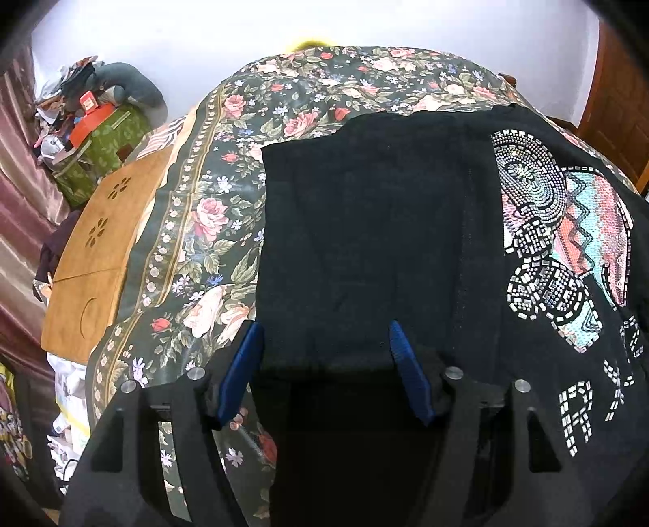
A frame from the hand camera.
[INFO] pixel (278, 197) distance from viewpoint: 17.7 cm
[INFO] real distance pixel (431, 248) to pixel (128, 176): 66.1 cm
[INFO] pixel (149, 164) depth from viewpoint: 44.5 cm
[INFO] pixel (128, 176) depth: 44.3 cm
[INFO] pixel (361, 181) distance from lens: 15.6 cm
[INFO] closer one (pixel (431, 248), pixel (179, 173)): pixel (431, 248)
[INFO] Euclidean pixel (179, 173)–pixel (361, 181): 29.4 cm
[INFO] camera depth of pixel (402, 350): 8.9 cm
